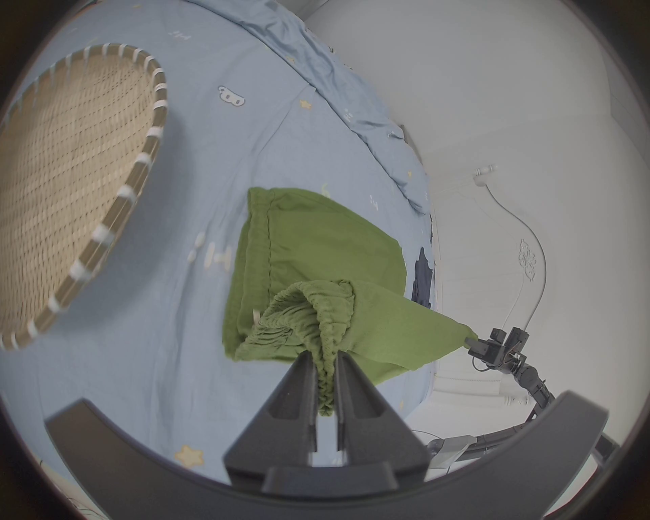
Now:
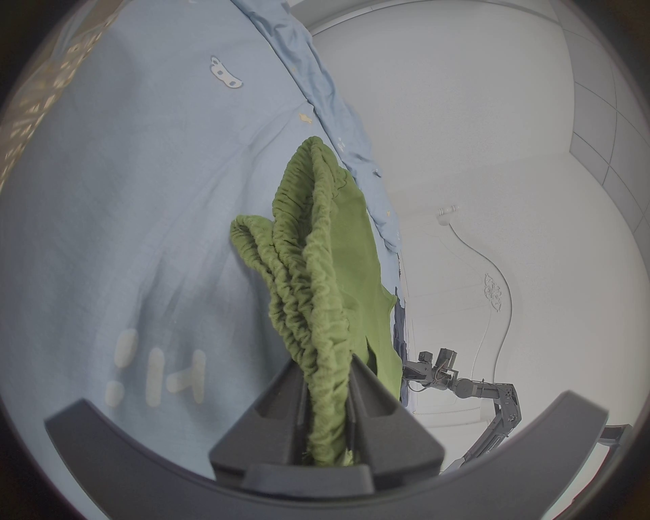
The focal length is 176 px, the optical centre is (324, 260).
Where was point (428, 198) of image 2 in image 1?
[465, 158]
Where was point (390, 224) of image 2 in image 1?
[414, 185]
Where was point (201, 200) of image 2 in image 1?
[230, 183]
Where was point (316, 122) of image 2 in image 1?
[319, 102]
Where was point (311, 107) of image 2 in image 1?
[313, 89]
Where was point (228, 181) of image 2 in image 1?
[243, 170]
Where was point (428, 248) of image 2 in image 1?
[463, 210]
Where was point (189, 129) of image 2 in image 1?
[217, 147]
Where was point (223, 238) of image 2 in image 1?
[242, 200]
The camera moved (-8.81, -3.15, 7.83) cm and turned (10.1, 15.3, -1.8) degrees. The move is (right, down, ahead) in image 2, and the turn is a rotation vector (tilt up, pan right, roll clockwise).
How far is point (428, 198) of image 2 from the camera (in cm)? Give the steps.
In image 1: (465, 158)
Lens distortion: too large to triangulate
Depth ≈ 137.8 cm
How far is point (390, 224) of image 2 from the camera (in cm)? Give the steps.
In image 1: (414, 185)
Lens distortion: too large to triangulate
Depth ≈ 73.1 cm
